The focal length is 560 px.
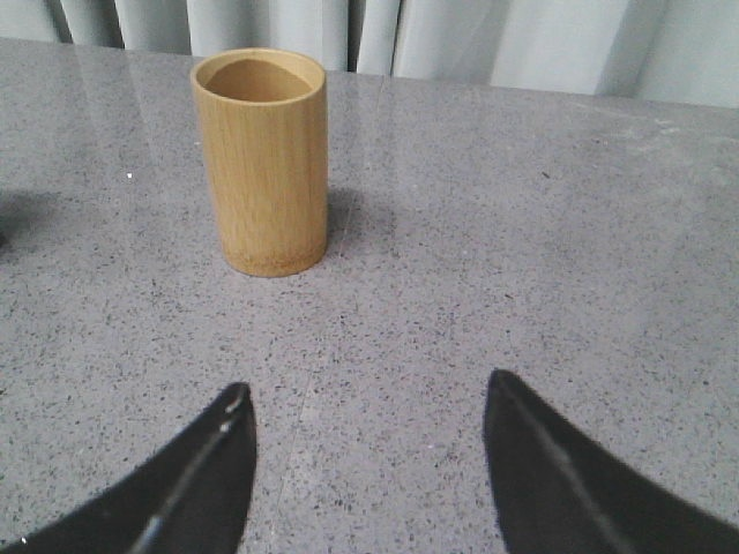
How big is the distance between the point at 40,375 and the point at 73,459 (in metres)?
0.063

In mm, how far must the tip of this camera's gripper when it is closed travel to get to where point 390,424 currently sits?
199

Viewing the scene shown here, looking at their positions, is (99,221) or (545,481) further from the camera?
(99,221)

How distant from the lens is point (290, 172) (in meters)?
0.340

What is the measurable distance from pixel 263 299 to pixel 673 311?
27.7 centimetres

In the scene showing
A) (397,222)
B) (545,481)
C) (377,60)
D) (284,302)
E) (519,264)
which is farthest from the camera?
(377,60)

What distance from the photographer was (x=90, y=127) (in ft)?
1.767

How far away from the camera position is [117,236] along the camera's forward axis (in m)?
0.419

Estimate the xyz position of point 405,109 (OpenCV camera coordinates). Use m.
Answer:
(0.035, -0.167, 0.607)

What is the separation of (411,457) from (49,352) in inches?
8.62

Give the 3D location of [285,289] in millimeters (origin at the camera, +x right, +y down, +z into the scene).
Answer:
(-60, 16, 384)

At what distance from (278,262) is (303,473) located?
0.149m

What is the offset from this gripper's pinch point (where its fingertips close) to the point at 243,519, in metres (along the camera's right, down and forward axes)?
(-0.024, 0.013, -0.016)

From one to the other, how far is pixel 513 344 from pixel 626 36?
0.435 m

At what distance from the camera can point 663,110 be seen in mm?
633

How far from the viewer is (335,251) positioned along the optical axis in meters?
0.418

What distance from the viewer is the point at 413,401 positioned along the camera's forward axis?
0.321m

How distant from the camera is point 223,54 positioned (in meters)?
0.359

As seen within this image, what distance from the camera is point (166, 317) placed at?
0.359 m

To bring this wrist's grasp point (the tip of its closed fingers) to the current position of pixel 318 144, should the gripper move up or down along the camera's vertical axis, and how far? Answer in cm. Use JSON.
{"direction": "up", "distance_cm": 10.5}

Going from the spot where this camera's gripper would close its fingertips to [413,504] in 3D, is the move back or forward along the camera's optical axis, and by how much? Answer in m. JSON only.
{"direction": "forward", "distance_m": 0.158}

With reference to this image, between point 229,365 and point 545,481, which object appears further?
point 229,365

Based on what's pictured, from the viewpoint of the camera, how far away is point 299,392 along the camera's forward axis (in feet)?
1.053

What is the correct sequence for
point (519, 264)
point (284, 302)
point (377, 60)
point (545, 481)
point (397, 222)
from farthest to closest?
point (377, 60) > point (397, 222) > point (519, 264) > point (284, 302) > point (545, 481)

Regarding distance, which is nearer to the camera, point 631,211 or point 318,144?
point 318,144

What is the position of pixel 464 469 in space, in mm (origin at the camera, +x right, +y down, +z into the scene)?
(47, 105, 291)
